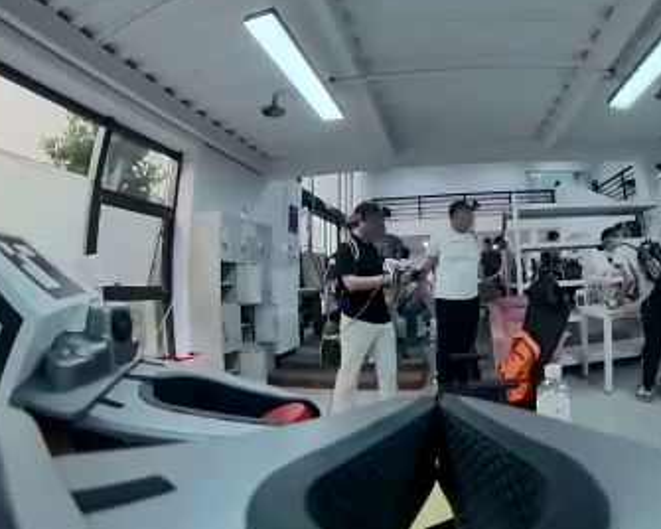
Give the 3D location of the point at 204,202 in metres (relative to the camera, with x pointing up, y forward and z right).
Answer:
(0.665, 3.433, -1.426)

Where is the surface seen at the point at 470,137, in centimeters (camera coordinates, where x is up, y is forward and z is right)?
(161.3, 321.5, 164.1)

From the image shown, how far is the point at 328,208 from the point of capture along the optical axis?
5.04 metres

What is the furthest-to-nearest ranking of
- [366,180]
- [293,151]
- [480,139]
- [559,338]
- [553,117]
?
[366,180], [293,151], [480,139], [553,117], [559,338]

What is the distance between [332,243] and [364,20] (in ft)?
12.75

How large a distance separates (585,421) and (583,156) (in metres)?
3.17

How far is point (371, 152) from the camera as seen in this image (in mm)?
3743

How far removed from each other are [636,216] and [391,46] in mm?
3498

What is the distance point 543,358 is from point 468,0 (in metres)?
2.24

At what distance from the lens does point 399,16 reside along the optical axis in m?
1.66

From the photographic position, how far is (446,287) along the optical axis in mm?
2173

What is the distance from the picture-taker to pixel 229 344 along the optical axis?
123.18 inches

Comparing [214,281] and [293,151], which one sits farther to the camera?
[293,151]

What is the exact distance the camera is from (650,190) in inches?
88.17

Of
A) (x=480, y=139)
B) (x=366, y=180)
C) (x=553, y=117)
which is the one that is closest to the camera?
(x=553, y=117)

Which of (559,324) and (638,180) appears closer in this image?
(559,324)

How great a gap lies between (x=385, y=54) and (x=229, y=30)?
119.3 cm

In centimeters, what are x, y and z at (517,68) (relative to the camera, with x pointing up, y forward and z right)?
(166.6, 182.6, 141.0)

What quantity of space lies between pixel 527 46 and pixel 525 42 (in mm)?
47

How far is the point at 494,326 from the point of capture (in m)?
2.42

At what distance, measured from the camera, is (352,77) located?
2.15m

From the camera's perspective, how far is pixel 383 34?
6.081ft

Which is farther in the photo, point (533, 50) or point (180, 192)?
point (180, 192)
